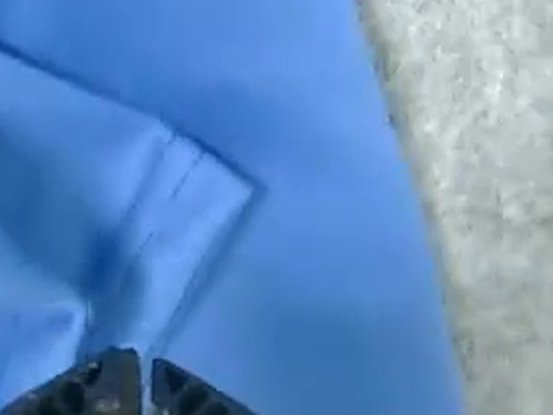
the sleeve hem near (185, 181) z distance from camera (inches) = 7
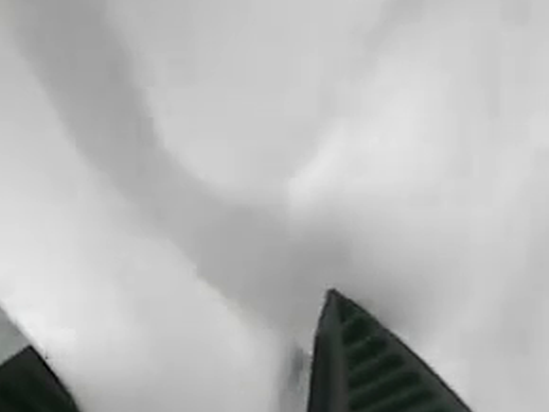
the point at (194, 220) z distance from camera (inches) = 5
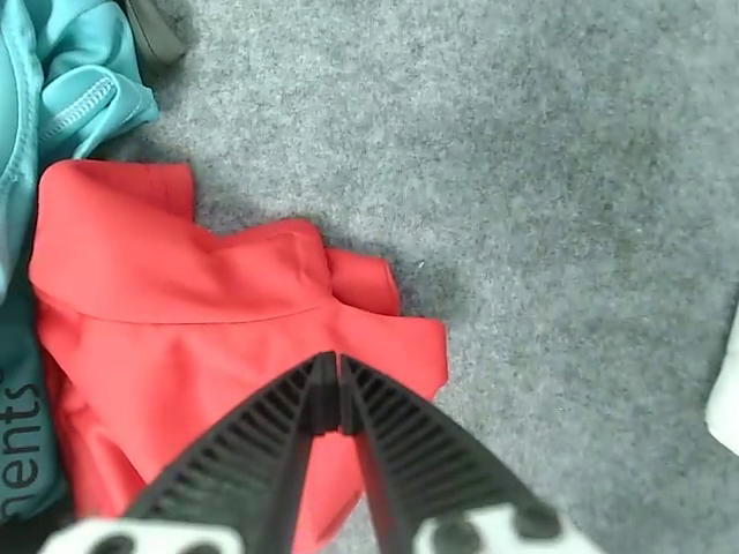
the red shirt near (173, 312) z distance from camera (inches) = 7
